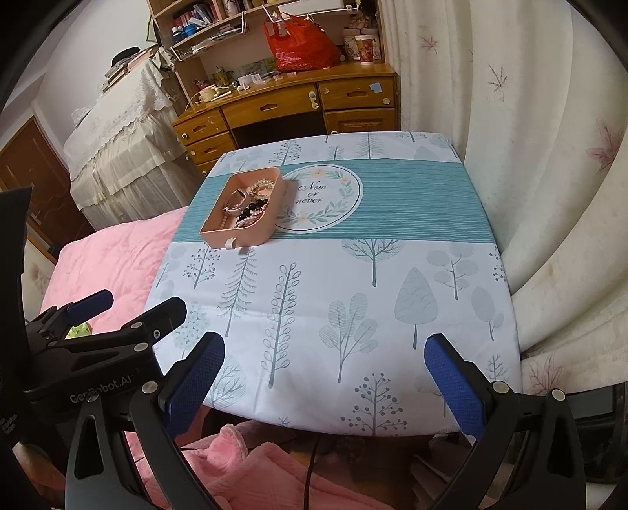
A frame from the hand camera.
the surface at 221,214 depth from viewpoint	46.5 cm
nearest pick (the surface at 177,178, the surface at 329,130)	The surface at 329,130
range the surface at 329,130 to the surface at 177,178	97.4 cm
